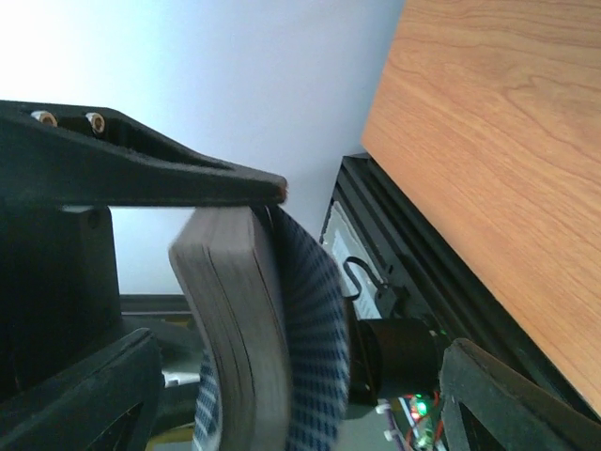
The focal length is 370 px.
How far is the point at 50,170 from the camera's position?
8.2 centimetres

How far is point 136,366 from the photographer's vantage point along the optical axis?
3.15 inches

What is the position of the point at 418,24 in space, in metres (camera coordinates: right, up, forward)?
(0.115, 0.196, 0.358)

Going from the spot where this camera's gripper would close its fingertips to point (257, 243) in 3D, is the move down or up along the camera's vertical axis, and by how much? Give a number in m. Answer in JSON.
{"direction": "up", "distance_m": 0.030}

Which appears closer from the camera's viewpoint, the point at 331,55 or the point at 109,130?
the point at 109,130

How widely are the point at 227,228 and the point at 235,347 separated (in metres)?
0.02

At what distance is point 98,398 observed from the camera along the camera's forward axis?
6.7 centimetres

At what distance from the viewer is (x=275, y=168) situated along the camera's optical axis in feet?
1.72

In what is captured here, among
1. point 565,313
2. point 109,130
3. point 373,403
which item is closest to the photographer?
point 109,130

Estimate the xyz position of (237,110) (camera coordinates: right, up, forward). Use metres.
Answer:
(-0.081, 0.145, 0.466)

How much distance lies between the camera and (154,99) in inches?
17.30

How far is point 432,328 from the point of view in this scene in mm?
304

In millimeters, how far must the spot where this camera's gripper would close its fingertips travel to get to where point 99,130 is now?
91

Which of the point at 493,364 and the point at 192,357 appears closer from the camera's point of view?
the point at 493,364

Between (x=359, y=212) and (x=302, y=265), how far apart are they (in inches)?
15.78

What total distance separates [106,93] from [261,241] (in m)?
0.44

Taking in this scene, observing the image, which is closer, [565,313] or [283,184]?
[283,184]

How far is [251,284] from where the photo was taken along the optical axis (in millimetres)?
62

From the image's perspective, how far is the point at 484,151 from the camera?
26.8 centimetres

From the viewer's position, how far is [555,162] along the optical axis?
214mm

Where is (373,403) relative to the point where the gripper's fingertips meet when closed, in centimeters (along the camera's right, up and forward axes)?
(4.9, -9.1, 16.0)

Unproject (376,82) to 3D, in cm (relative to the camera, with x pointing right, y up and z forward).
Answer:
(9.7, 18.4, 47.3)

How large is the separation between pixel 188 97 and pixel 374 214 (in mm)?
266

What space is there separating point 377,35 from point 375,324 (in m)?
0.34

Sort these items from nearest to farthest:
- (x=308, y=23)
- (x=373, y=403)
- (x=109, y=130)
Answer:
(x=109, y=130), (x=373, y=403), (x=308, y=23)

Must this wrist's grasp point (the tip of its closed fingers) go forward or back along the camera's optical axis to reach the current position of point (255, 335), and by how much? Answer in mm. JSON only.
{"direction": "back", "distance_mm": 32}

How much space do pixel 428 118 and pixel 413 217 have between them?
0.10m
